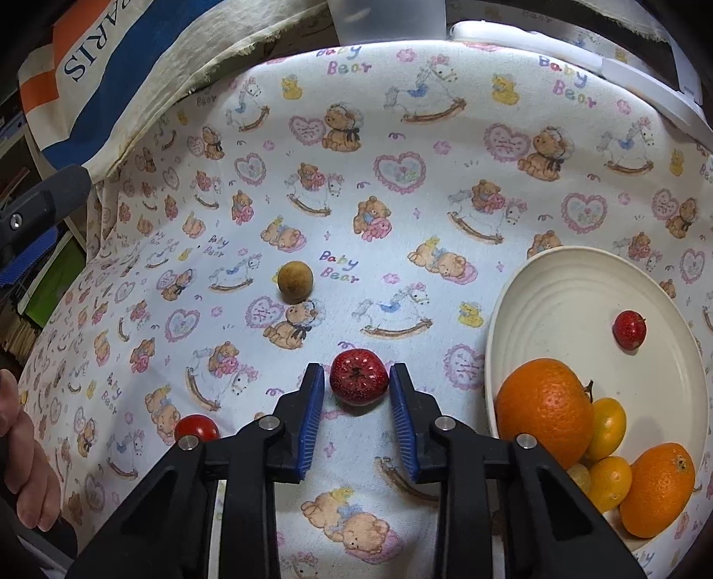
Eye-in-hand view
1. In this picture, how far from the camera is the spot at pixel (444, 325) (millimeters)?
151 millimeters
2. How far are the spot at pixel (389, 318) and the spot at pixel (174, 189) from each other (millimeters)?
290 millimeters
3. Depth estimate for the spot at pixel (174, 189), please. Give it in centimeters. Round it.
25 centimeters
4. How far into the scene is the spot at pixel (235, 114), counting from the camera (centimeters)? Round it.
16 centimeters
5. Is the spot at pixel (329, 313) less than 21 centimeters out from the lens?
Yes
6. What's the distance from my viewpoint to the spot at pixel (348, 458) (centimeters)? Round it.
11 centimeters
